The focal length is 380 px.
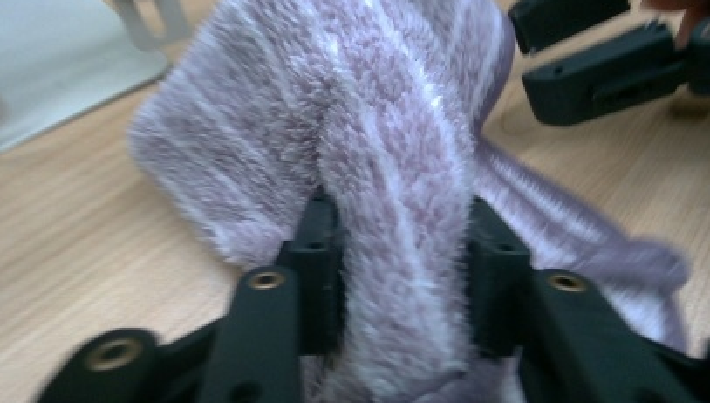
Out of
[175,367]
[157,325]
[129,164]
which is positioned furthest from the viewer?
[129,164]

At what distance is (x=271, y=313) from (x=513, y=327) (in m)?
0.049

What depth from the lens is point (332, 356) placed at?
82 millimetres

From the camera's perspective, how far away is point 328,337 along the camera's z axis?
0.255ft

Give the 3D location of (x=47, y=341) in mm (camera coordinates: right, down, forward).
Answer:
(-88, 40, 108)

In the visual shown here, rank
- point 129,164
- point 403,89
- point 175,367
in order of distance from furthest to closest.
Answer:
point 129,164 > point 403,89 > point 175,367

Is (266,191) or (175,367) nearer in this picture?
(175,367)

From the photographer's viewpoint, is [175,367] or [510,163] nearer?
[175,367]

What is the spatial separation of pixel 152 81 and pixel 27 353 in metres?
0.121

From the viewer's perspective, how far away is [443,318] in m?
0.079

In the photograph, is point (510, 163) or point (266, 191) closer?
point (266, 191)

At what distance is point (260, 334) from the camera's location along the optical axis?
56 mm

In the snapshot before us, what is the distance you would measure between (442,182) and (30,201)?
14.6cm

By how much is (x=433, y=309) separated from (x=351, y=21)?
0.070m

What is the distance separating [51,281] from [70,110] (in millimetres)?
83

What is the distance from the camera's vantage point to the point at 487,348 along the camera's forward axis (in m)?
0.080

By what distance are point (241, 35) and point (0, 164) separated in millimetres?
123

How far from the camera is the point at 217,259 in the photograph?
11.2 centimetres

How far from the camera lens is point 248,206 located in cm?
10.5

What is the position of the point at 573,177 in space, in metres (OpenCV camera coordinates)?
(0.086, -0.010, 0.148)

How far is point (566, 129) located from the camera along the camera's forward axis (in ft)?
0.533

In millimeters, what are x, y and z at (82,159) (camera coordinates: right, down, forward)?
(-107, -16, 148)

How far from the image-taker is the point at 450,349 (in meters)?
0.077
